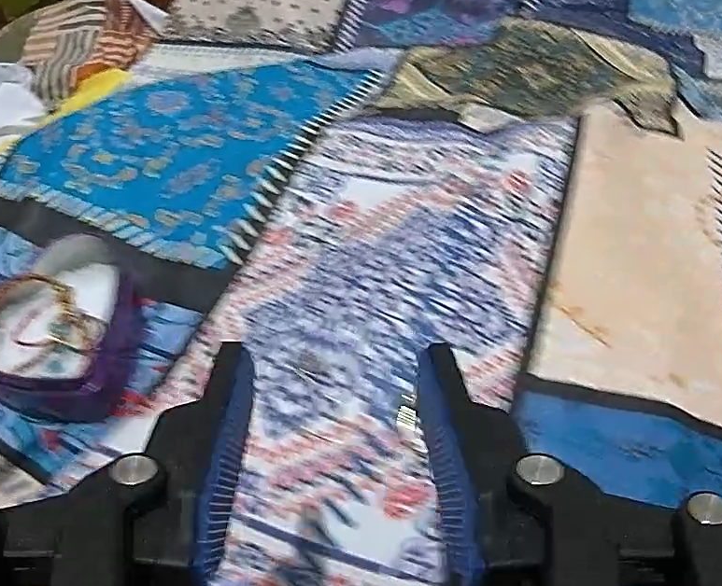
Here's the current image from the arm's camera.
**How much is the distance from the spot at (475, 146) to the spot at (57, 318) (cm)?**
26 cm

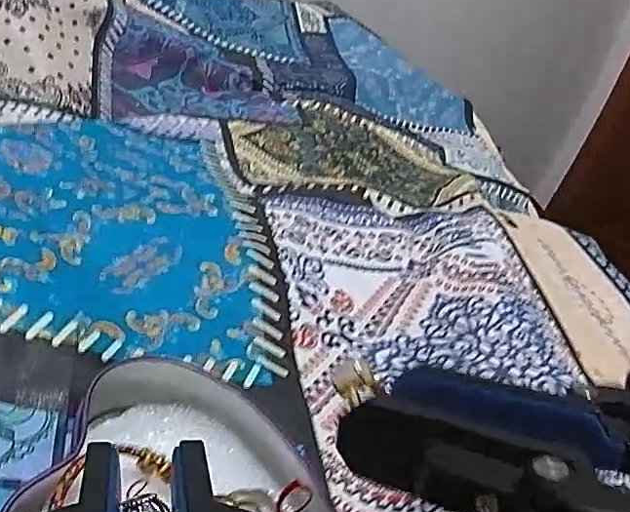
**How much is the distance from the spot at (236, 227) to the spot at (40, 45) (cm)?**
30 cm

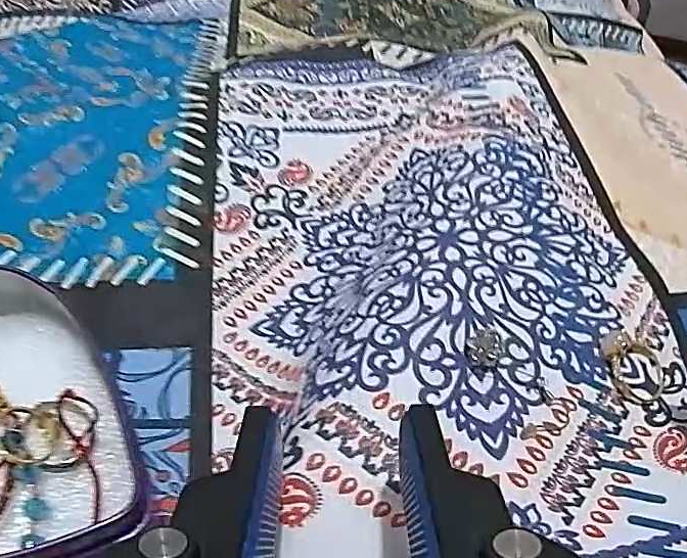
**How much is the distance from the spot at (433, 67) to the spot at (337, 78) (cm)?**
5 cm

